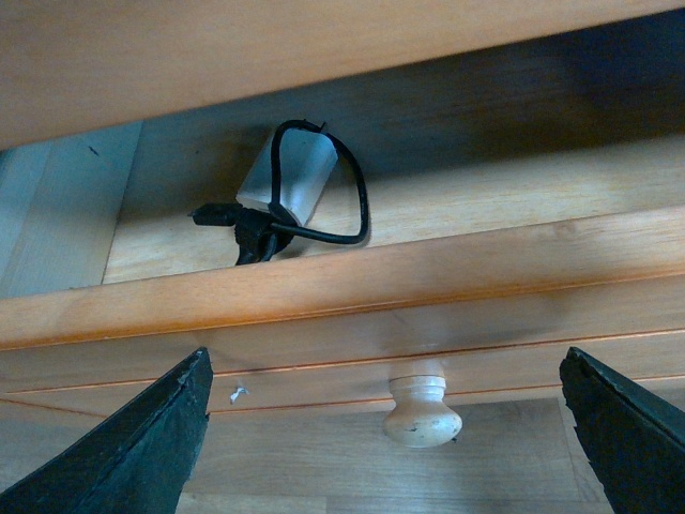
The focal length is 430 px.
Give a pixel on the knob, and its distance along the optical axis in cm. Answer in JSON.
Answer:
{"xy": [421, 410], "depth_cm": 12.5}

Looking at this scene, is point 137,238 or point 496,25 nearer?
point 496,25

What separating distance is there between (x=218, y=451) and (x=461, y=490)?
0.265 metres

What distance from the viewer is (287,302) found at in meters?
0.087

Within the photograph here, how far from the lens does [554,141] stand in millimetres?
211

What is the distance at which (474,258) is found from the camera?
0.083 metres

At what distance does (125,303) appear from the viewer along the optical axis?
0.096 metres

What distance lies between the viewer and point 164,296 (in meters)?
0.094

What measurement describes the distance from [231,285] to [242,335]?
1.2cm

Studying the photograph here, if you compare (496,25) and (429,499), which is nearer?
(496,25)

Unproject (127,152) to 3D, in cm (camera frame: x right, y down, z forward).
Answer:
(-14.0, -7.1, 27.3)

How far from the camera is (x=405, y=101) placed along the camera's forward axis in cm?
24.1

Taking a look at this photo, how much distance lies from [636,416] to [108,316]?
0.109 meters

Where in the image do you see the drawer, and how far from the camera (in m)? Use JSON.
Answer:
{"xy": [321, 288], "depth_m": 0.086}

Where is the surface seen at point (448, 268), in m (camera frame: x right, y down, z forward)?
(0.020, 0.001, 0.083)

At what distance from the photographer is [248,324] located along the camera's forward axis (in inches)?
3.54

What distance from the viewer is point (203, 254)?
232mm

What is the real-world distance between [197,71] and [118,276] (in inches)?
6.79

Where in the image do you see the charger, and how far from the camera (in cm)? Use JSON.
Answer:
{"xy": [288, 182], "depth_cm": 21.1}

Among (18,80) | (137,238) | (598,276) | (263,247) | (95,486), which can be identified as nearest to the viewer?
(95,486)
